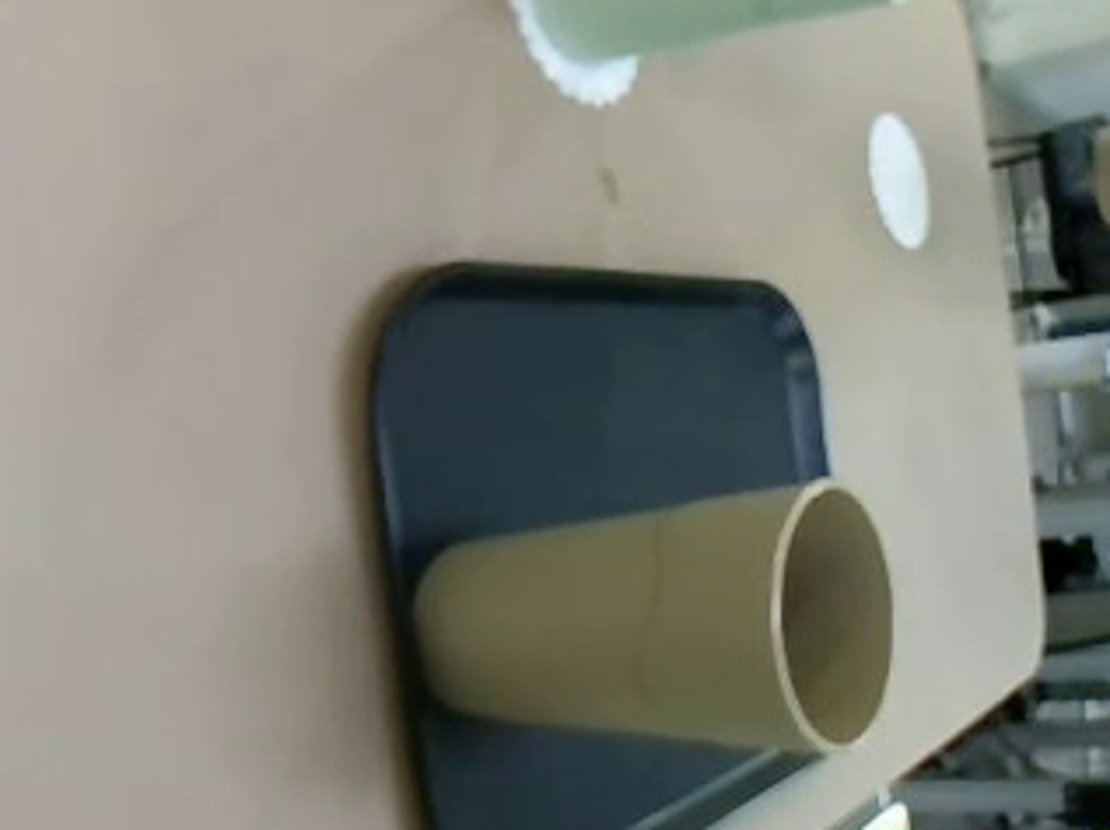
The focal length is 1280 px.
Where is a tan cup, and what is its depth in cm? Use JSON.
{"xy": [726, 621], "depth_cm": 36.5}
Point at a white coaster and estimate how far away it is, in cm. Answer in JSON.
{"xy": [898, 159], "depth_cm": 89.1}
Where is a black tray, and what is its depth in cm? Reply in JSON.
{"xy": [537, 393], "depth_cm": 52.6}
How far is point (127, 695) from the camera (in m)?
0.348
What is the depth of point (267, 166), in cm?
41.2
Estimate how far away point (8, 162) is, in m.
0.324
